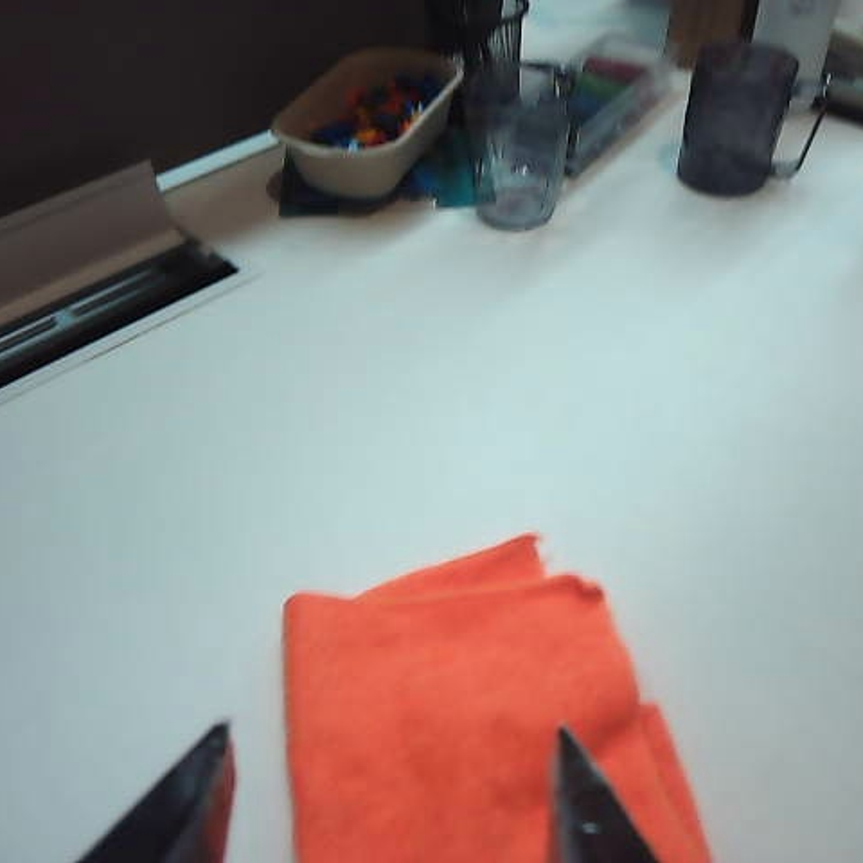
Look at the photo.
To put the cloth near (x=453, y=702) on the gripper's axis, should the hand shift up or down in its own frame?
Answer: Go down.
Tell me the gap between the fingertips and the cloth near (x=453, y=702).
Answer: My estimate: 10.5 in.
